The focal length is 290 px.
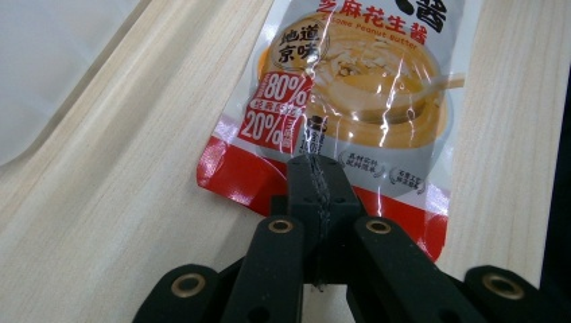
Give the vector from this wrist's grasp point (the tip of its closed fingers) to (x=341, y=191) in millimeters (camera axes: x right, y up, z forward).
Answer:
(5, 0, -37)

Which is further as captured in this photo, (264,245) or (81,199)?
(81,199)

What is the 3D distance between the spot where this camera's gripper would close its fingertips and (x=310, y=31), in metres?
0.059

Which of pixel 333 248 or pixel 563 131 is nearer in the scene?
pixel 333 248

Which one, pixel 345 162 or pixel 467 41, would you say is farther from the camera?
pixel 467 41

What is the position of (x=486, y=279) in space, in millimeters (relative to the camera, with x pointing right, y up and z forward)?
(38, -22, 55)

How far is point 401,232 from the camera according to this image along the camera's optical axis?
6.5 cm

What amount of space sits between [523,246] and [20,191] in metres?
0.194

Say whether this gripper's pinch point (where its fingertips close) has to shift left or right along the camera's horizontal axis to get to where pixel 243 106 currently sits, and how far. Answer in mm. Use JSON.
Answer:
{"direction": "left", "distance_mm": 27}

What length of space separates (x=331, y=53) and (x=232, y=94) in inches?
1.73

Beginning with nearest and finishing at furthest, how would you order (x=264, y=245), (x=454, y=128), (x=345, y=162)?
(x=264, y=245) → (x=345, y=162) → (x=454, y=128)

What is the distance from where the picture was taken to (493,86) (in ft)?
0.441

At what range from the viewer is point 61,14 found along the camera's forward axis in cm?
9.9

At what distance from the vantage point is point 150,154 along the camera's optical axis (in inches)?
4.58

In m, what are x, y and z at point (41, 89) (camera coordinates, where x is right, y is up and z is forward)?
(-0.085, 0.025, 0.101)

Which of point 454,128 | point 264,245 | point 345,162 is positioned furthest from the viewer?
point 454,128

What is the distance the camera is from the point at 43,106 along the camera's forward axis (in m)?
0.104

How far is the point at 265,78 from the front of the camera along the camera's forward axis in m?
0.116

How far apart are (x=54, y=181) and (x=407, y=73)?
5.59 inches

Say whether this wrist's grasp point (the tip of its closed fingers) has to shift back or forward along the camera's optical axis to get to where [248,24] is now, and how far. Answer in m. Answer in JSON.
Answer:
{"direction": "forward", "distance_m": 0.023}

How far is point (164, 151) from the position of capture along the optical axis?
0.117 meters

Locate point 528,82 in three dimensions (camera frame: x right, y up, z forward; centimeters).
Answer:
(11.4, 3.7, 13.6)

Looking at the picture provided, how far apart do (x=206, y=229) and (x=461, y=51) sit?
0.134 meters

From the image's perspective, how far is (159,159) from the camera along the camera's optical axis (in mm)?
116

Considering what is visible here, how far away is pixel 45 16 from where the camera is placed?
0.312 ft

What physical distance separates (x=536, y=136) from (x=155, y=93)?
6.59 inches

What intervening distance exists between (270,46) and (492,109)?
0.103 meters
